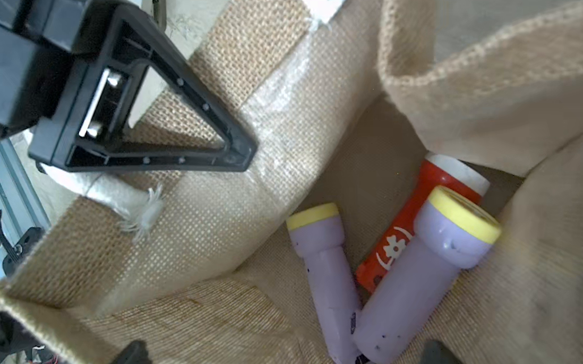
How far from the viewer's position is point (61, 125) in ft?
0.44

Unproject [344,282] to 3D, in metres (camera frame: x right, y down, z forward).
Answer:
(0.041, 0.072, 0.282)

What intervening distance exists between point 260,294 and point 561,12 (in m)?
0.23

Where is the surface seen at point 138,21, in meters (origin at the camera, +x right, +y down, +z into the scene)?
(-0.058, -0.057, 0.131)

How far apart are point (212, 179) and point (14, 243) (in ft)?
1.46

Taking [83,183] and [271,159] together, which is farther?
[271,159]

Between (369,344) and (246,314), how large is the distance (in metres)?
0.09

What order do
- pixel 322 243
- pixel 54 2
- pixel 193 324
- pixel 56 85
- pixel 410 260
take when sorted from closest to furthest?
pixel 54 2
pixel 56 85
pixel 193 324
pixel 410 260
pixel 322 243

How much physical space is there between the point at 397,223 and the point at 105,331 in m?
0.21

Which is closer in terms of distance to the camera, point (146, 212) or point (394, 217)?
point (146, 212)

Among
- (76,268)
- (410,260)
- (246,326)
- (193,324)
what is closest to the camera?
(76,268)

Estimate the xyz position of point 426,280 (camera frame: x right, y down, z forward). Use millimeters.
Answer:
(88, 60, 239)

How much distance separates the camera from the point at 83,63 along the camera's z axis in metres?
0.13

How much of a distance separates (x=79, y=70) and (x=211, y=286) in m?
0.14

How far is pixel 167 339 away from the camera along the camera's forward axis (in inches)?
6.78

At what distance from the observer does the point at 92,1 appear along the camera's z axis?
10.7cm

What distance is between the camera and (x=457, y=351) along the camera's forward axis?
0.643ft

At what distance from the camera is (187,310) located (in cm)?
19.9

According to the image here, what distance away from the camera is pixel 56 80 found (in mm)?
124

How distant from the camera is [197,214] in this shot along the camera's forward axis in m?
0.18

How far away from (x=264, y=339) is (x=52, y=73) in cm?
16.9

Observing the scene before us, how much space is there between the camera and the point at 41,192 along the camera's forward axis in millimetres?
463

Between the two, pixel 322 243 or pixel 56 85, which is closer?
pixel 56 85
